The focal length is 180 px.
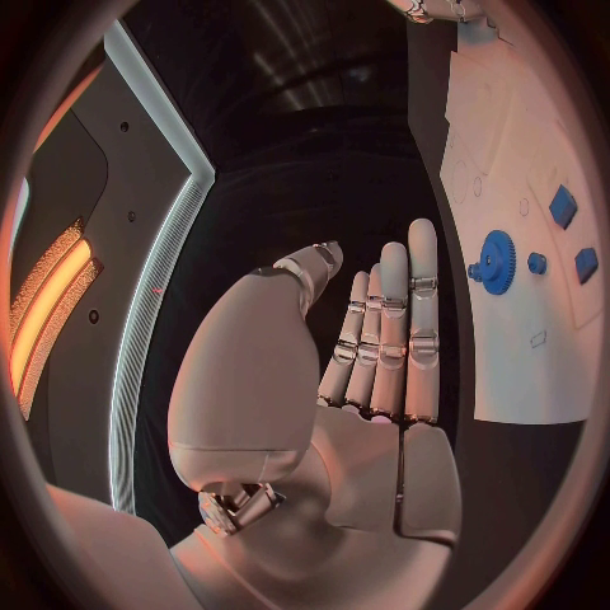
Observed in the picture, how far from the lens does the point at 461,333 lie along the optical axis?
240 millimetres
